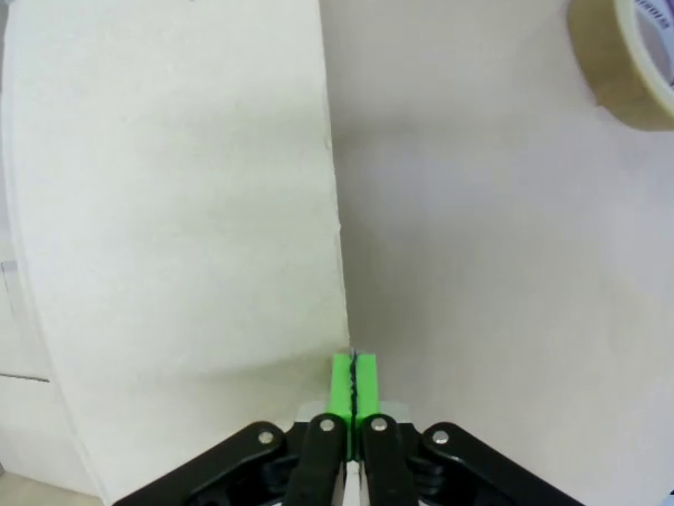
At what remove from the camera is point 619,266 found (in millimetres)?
199

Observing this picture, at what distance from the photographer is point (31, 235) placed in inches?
5.06

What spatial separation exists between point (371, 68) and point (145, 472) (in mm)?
225

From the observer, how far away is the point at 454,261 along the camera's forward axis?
20.8 centimetres

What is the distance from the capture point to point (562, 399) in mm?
218

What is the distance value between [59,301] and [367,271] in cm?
14.8

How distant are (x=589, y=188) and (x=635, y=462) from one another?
0.729 feet

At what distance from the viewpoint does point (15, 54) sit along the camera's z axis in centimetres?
11.0

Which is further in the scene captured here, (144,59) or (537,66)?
(537,66)

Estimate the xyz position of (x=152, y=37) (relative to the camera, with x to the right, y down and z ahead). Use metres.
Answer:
(-0.062, -0.074, 0.115)

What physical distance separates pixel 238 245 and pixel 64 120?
0.270 ft

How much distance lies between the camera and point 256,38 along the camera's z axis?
0.118 meters

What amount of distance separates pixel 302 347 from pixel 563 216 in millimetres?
156

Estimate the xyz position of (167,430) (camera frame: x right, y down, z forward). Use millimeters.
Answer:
(-71, 74, 149)

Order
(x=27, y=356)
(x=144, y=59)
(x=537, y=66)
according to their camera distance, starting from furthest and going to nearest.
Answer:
1. (x=27, y=356)
2. (x=537, y=66)
3. (x=144, y=59)

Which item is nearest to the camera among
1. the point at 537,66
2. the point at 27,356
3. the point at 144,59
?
the point at 144,59

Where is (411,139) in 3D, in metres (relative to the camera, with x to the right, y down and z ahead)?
(0.038, -0.057, 0.198)

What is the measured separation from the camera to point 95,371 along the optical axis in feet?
0.468

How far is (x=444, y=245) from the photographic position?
0.678 feet

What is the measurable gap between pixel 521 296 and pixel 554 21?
15.5cm

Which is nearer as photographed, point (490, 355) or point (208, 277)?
point (208, 277)

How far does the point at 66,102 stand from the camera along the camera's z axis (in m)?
0.118
